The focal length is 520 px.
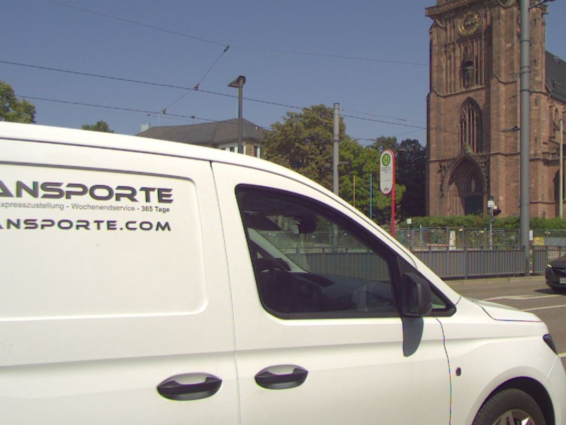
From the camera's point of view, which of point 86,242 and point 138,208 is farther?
point 138,208

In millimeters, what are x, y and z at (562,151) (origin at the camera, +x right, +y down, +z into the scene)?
(37839, -7910, 70410)

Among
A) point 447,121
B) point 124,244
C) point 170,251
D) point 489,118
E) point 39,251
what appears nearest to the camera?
point 39,251

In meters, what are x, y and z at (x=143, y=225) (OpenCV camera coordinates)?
(-0.48, 0.04, 1.78)

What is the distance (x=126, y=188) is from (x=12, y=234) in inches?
16.5

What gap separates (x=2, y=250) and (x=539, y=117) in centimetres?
8065

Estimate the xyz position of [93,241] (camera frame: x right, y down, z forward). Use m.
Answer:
(-0.61, 0.09, 1.66)

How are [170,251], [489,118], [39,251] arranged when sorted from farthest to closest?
[489,118] > [170,251] > [39,251]

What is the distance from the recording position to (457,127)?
7332 centimetres

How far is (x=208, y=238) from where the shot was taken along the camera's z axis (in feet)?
6.41

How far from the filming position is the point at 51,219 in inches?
66.5

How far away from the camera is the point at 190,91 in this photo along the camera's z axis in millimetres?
1936

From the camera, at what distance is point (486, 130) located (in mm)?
69090

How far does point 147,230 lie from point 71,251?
0.85ft

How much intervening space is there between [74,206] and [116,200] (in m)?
0.15

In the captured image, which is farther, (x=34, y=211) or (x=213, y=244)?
(x=213, y=244)

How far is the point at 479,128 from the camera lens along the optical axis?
230ft

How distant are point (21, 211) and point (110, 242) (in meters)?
0.30

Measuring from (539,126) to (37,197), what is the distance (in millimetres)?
80136

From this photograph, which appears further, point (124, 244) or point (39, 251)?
point (124, 244)

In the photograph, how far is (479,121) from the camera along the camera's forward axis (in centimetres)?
6972

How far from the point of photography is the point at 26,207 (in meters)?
1.61

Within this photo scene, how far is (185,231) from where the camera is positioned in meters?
1.92
